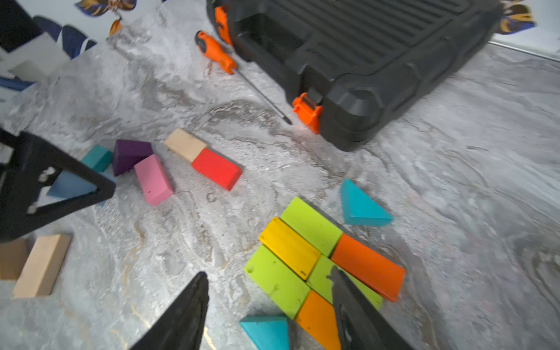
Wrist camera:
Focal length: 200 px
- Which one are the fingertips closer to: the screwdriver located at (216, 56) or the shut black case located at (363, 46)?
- The shut black case.
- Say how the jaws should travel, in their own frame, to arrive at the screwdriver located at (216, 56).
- 98 mm to the left / 102 mm up / 325 mm forward.
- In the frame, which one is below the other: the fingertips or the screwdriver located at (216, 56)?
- The fingertips.
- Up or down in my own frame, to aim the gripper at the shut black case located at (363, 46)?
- Up.
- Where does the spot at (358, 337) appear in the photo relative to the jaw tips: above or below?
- Below.
